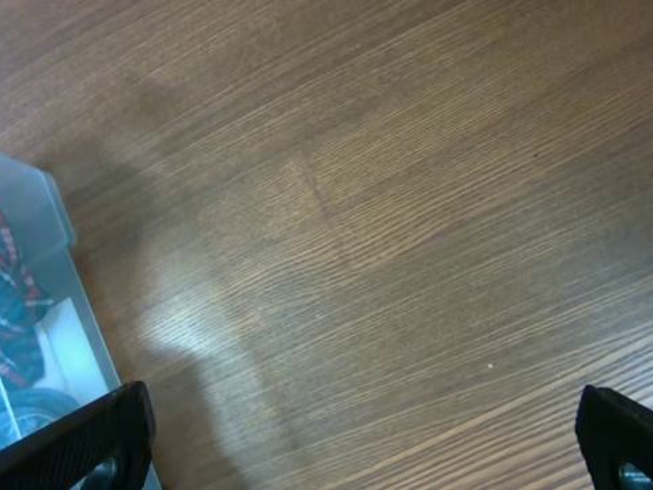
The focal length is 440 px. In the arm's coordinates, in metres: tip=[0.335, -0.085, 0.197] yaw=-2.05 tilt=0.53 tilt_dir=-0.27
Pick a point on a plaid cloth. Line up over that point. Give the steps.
Plaid cloth: at (12, 301)
Where the gripper would land: (414, 321)
Error right in the image ≈ -0.248 m
Error up in the image ≈ 0.014 m
Image right, in the arm's axes = (cos(yaw), sin(yaw)) = (cos(-2.05), sin(-2.05)) = (-0.461, -0.887)
Image up, in the arm's axes = (-sin(yaw), cos(yaw)) = (0.887, -0.461)
Move = error right × image right + error up × image up = -0.248 × (-0.461, -0.887) + 0.014 × (0.887, -0.461) = (0.127, 0.214) m
New position = tip + move = (0.335, -0.085) + (0.127, 0.214) = (0.462, 0.129) m
Length of the move = √(0.127² + 0.214²) = 0.249 m
Already lined up (within 0.02 m)? 0.249 ≥ 0.02, so no
